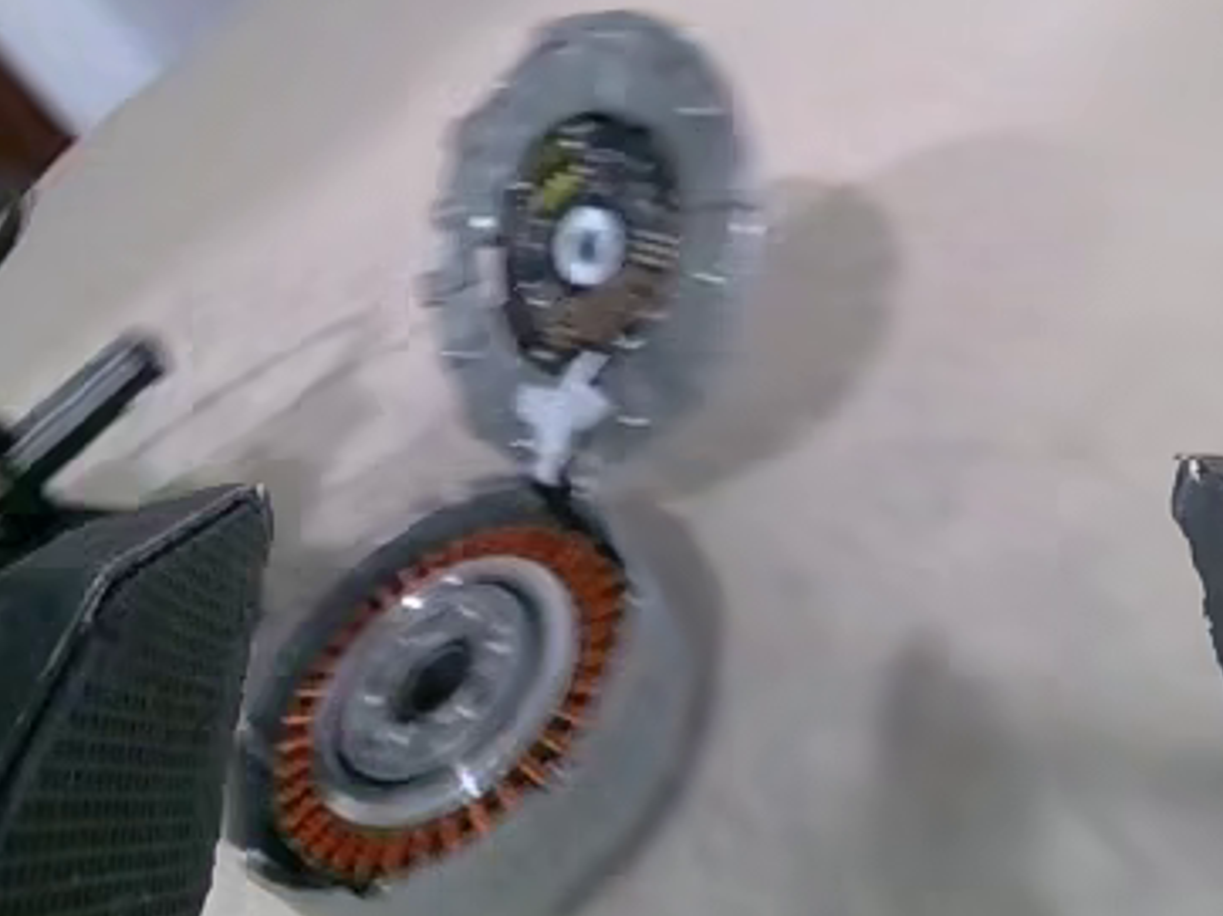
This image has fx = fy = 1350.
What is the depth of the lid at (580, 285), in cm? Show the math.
Physical size ≈ 9.2 cm
Edge pixels: (531, 475), (651, 17)
Size in pixels = √((651 − 531)² + (475 − 17)²) = 473 px
Distance from the camera = focal length × physical size / size in pixels = 1350 × 9.2 / 473 = 26.3 cm
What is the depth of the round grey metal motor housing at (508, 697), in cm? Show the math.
Physical size ≈ 8.6 cm
Edge pixels: (285, 897), (658, 564)
Size in pixels = √((658 − 285)² + (897 − 564)²) = 500 px
Distance from the camera = focal length × physical size / size in pixels = 1350 × 8.6 / 500 = 23.2 cm
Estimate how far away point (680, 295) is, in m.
0.248
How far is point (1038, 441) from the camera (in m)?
0.246
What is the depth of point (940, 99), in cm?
34.1
